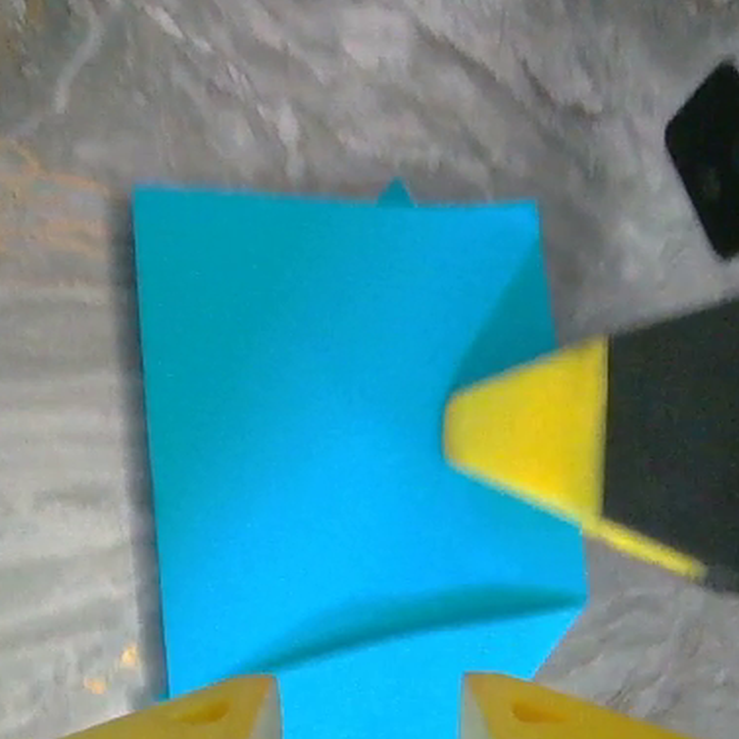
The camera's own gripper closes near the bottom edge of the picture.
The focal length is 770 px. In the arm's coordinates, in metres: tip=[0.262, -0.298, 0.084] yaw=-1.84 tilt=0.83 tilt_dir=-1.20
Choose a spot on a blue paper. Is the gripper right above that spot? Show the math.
Blue paper: pixel (336, 563)
Spot straight below the gripper: (127, 618)
Error right in the picture ≈ 0.039 m
Error up in the picture ≈ 0.008 m
Picture right, in the arm's axes = (cos(yaw), sin(yaw)) = (cos(-1.84), sin(-1.84)) = (-0.266, -0.964)
Picture up, in the arm's axes = (-sin(yaw), cos(yaw)) = (0.964, -0.266)
Move = error right · picture right + error up · picture up = 0.039 · (-0.266, -0.964) + 0.008 · (0.964, -0.266) = (-0.003, -0.040) m
Target = tip + move = (0.262, -0.298) + (-0.003, -0.040) = (0.259, -0.338) m
Distance to move = √((-0.003)² + (-0.040)²) = 0.040 m
Lined up (within 0.02 m)? 0.040 ≥ 0.02, so no
